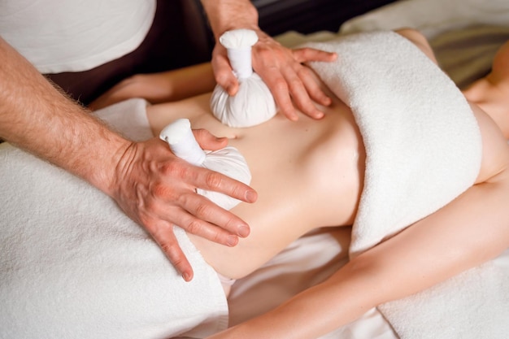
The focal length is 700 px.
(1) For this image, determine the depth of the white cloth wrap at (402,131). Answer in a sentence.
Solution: Its depth is about 105.8 centimetres.
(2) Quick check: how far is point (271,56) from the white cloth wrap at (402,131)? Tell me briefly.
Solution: 25.0 centimetres
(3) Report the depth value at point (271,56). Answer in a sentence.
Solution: It's roughly 115.0 centimetres from the lens.
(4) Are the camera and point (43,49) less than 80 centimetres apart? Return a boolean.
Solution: false
